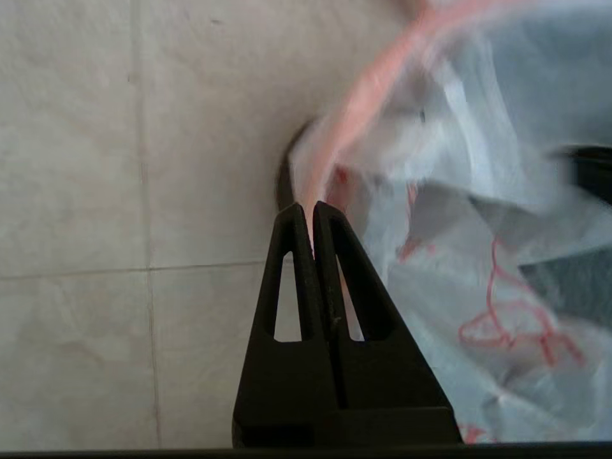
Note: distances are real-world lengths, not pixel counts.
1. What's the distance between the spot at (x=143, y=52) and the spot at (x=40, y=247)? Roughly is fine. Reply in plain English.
Roughly 9 in.
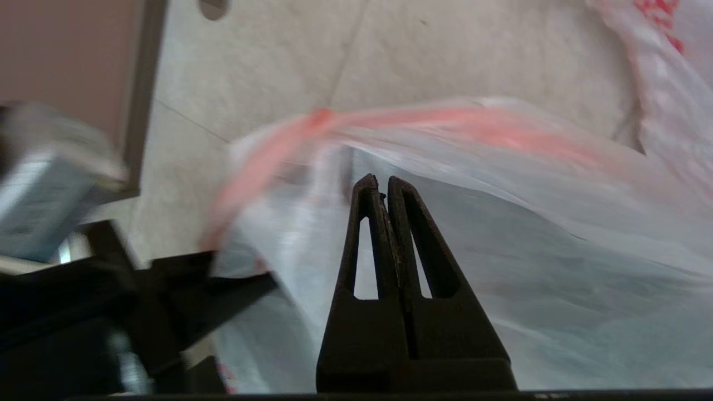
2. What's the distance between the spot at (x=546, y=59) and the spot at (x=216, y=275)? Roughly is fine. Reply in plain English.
Roughly 14 in.
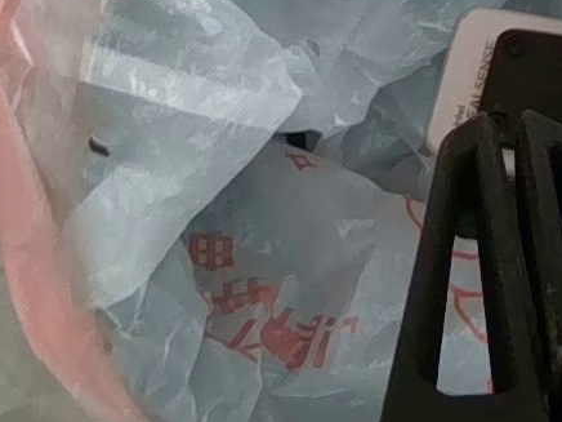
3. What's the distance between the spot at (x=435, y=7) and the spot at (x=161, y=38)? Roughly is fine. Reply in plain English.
Roughly 3 in.
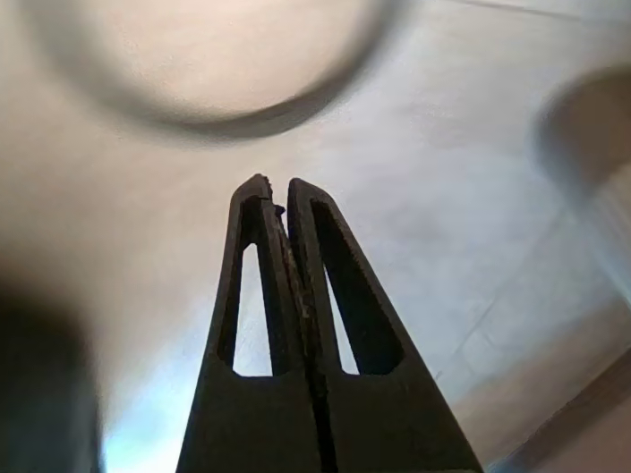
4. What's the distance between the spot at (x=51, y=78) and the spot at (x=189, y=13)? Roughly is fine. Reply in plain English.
Roughly 5 in.
